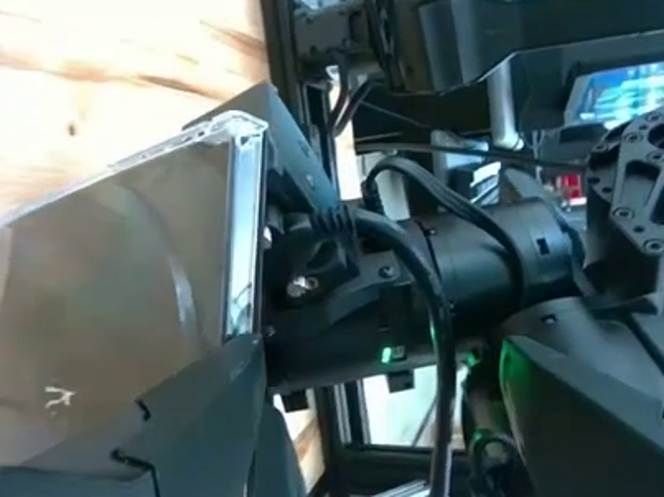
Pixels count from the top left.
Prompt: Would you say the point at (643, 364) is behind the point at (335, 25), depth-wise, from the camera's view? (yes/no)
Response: No.

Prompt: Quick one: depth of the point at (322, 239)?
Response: 14.9 centimetres.

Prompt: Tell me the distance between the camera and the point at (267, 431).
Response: 12.2 centimetres.

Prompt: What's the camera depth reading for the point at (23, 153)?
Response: 20.5 centimetres.

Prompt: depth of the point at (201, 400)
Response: 7.4 centimetres.

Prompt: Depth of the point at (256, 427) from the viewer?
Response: 9.7 centimetres.

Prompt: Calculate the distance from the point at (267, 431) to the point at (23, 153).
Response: 15.4 centimetres.

